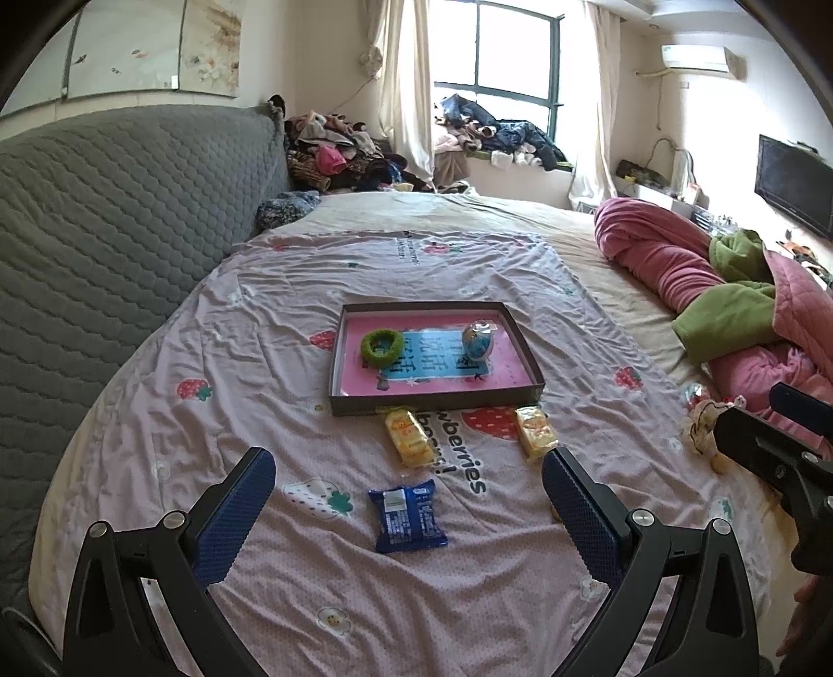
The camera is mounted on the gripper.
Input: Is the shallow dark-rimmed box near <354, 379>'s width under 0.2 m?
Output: Nope
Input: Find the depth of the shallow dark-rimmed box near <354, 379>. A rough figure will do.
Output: 0.47 m
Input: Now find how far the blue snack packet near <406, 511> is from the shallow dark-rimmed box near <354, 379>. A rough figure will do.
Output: 0.23 m
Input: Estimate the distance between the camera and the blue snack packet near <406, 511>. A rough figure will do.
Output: 0.30 m
